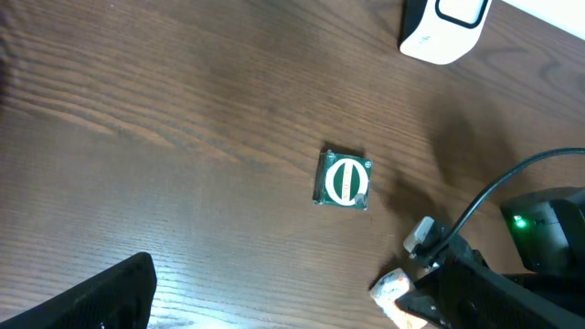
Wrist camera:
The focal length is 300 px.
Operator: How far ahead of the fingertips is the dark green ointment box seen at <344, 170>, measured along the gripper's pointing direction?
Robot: 9.8 inches
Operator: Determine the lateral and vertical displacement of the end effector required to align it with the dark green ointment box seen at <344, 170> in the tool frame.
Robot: Right 2.3 inches, down 3.6 inches
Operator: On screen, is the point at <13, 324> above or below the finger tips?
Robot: Below
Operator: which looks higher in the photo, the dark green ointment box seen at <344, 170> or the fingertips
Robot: The dark green ointment box seen at <344, 170>
